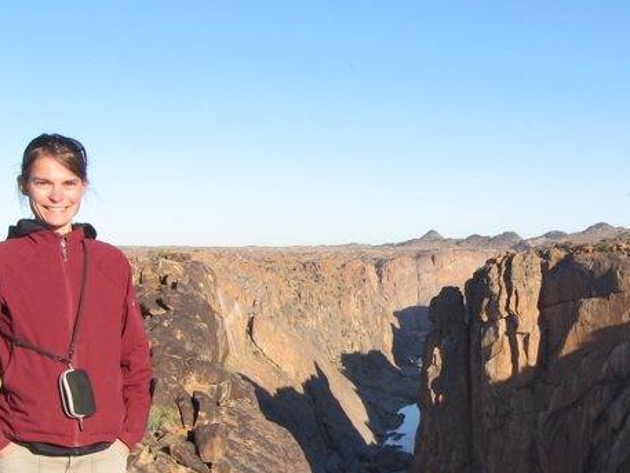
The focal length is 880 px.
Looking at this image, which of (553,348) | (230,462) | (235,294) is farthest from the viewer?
(235,294)

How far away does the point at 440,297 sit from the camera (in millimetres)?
31687

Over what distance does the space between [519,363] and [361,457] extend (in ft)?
64.2

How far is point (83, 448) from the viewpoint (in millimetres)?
4224

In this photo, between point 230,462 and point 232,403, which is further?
point 232,403

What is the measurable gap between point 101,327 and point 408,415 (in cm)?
5662

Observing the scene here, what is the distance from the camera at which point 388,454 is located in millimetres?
44863

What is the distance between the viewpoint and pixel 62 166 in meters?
4.43

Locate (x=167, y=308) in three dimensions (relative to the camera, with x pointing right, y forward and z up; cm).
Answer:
(-255, 1602, -130)

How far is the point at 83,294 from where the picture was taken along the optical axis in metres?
4.36

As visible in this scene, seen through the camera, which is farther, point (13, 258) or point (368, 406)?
point (368, 406)

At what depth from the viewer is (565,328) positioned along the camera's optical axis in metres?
23.8

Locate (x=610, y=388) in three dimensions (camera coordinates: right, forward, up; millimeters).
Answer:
(7404, 21266, -3798)

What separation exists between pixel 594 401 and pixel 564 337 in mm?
2497

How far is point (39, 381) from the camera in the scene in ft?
13.7

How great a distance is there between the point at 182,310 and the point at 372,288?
58.4 metres

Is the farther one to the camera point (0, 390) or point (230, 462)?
point (230, 462)

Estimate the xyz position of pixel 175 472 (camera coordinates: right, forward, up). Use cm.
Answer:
(-180, 1164, -309)

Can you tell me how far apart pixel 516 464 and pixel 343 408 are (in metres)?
23.7

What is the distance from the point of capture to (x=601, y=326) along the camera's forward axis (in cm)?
2248

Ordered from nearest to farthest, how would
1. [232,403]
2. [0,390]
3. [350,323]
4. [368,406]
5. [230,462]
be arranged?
[0,390]
[230,462]
[232,403]
[368,406]
[350,323]

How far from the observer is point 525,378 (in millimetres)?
24845

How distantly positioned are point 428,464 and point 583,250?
29.7 ft
